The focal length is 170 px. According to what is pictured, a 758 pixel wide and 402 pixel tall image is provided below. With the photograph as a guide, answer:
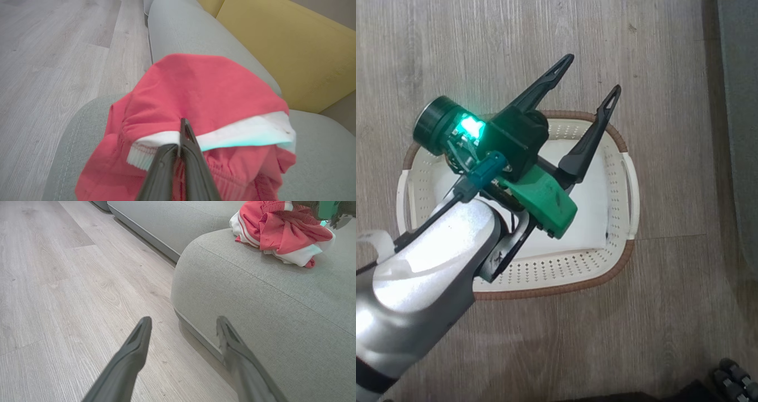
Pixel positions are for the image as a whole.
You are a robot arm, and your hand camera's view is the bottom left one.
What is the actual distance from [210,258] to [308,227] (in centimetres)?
21.4

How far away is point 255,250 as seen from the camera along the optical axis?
1.267 ft

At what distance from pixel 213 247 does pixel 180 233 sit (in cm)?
42.3

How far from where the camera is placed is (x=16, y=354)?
494mm

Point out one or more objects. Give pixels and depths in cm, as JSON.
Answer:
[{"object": "seat", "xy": [277, 303], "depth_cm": 30.4}]

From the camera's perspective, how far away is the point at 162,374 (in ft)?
1.654

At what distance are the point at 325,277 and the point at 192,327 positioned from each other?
0.355 m

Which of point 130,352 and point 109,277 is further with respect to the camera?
point 109,277

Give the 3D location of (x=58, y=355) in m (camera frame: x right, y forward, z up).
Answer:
(-0.358, 0.511, -0.162)

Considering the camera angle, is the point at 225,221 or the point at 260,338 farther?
the point at 225,221

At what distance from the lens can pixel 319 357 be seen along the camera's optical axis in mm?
266

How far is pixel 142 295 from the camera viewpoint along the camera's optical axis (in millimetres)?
753

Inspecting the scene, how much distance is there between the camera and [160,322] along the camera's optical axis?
651 millimetres

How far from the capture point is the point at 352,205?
0.248m

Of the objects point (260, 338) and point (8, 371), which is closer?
point (260, 338)

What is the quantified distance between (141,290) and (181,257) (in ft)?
1.168

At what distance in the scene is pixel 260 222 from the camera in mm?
345

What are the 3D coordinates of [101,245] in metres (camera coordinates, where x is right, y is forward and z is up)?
(-0.478, 1.057, 0.351)
